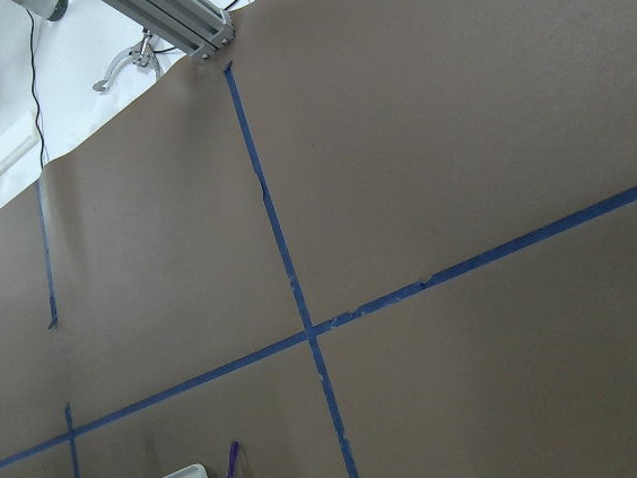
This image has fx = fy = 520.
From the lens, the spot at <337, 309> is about 52.2cm away.
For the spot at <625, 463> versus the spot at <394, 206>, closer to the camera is the spot at <625, 463>.
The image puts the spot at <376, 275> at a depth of 50.6cm.
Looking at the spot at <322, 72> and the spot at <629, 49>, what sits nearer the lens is the spot at <629, 49>.
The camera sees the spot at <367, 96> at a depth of 54.0cm.
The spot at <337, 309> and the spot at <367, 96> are 22.0cm apart.
